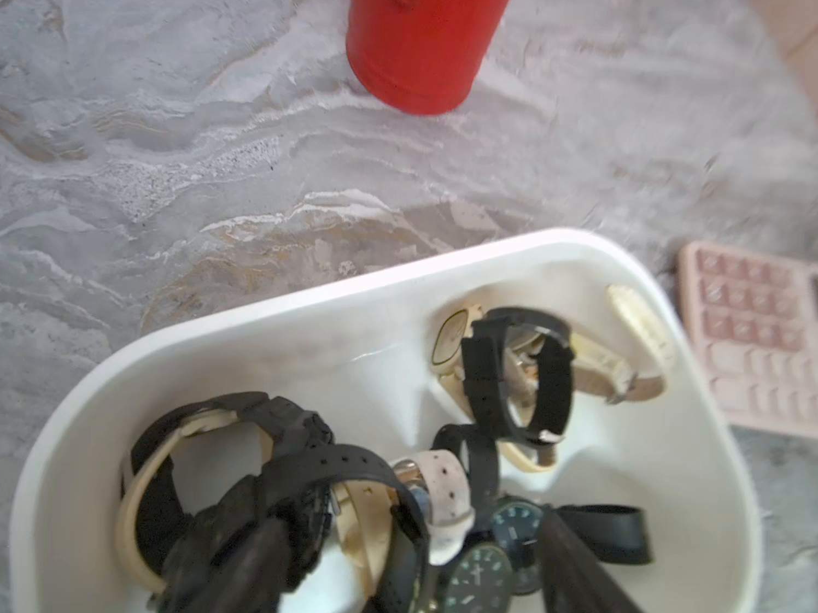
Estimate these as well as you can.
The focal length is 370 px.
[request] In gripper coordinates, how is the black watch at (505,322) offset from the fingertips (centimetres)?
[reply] right 3.9 centimeters / up 1.9 centimeters / forward 7.5 centimeters
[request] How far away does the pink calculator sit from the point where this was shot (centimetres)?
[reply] 24.8 centimeters
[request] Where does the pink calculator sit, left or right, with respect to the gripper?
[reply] right
